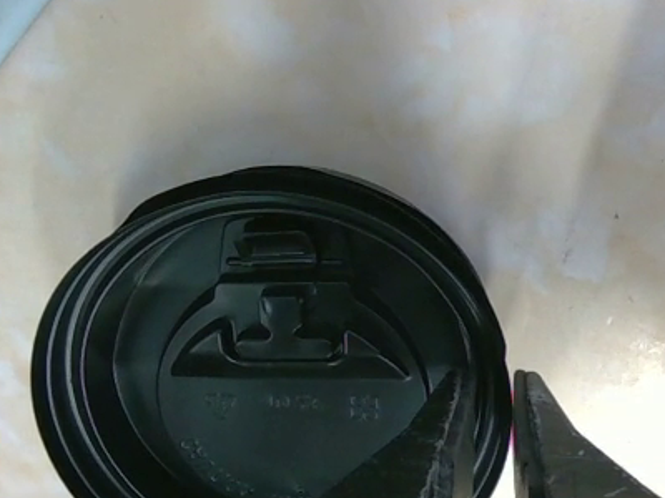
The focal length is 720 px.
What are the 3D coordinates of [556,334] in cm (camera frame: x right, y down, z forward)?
(5.4, 2.1, 16.7)

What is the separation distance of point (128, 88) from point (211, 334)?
0.178 feet

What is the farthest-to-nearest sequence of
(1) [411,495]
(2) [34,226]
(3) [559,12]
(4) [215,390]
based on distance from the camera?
(2) [34,226] → (4) [215,390] → (3) [559,12] → (1) [411,495]

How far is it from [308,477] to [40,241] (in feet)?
0.271

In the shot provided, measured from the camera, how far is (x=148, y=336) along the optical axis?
0.159m

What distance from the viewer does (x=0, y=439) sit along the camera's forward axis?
21.1 centimetres

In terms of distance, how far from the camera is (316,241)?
0.483 ft

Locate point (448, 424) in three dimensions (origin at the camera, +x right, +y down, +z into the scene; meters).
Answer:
(0.018, 0.027, 0.108)

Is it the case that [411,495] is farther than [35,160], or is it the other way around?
[35,160]

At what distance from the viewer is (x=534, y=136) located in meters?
0.150

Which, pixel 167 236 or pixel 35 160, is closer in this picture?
pixel 167 236

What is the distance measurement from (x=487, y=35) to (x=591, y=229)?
0.048 metres

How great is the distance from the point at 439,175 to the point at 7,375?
123 millimetres

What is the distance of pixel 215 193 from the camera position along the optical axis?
0.141m

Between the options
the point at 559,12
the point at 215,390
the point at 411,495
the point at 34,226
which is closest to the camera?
the point at 411,495

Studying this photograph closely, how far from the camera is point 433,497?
0.083 metres

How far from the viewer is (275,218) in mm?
146

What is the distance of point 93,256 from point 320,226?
0.042m

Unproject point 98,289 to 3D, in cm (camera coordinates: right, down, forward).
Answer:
(-4.4, 0.8, 15.1)

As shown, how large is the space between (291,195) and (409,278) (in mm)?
28

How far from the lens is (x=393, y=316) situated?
0.487ft

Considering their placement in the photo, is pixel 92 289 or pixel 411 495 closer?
pixel 411 495

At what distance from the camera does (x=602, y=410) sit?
0.565 feet
